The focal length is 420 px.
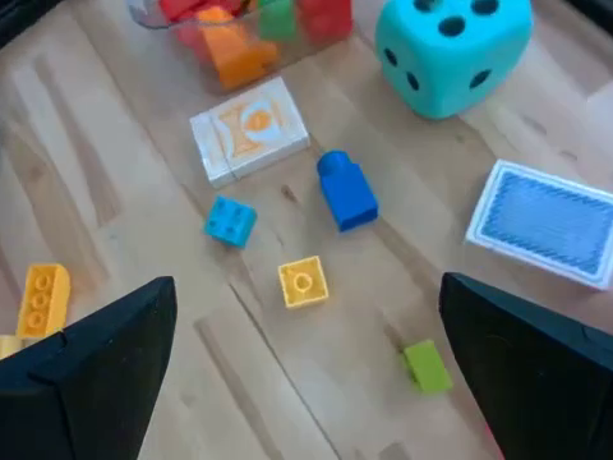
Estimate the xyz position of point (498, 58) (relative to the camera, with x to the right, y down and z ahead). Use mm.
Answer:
(131, -118, 291)

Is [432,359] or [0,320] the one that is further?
[0,320]

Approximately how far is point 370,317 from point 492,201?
0.121m

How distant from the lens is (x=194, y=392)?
324mm

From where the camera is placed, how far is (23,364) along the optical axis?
6.0cm

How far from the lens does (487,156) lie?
1.089ft

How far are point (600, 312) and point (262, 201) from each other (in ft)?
0.844

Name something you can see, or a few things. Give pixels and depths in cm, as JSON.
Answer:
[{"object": "blue card", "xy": [553, 220], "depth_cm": 29.4}, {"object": "teal die", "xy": [454, 51], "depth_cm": 27.2}]

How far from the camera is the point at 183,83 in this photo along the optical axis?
0.401 meters

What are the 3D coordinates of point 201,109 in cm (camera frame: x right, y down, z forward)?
(-10.1, -11.5, 39.0)

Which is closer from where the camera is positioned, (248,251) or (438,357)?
(438,357)

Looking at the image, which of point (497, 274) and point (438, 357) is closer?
point (438, 357)

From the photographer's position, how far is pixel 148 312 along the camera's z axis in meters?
0.084

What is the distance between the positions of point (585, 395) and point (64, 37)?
0.553m

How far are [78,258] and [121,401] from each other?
1.141 ft

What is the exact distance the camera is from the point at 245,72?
371mm

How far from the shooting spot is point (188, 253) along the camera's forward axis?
0.355 meters

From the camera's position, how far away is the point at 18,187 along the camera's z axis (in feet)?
1.332
